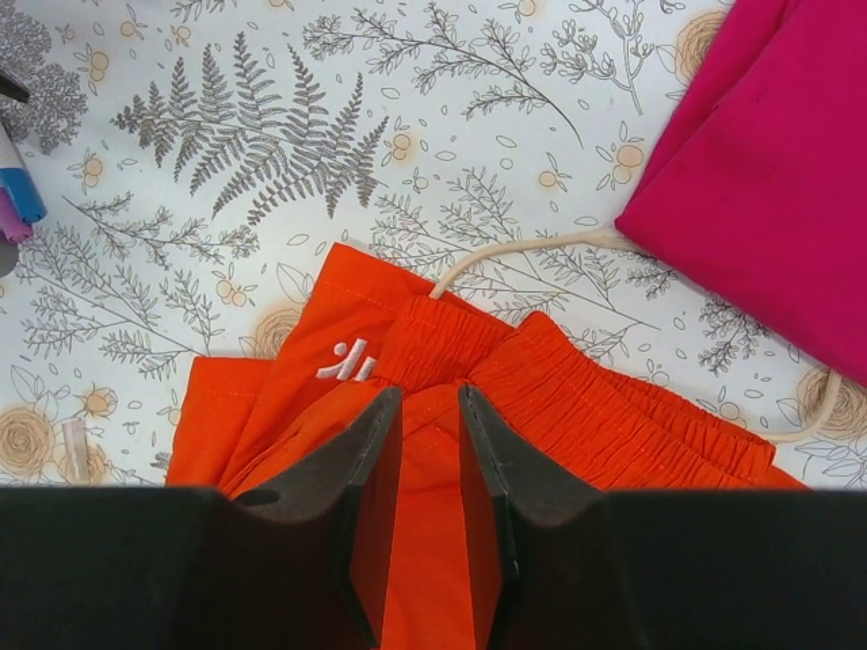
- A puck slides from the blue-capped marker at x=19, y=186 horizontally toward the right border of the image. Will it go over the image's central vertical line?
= yes
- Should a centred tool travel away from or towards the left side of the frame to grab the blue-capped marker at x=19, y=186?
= towards
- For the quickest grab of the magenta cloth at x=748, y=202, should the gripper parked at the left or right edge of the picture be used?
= right
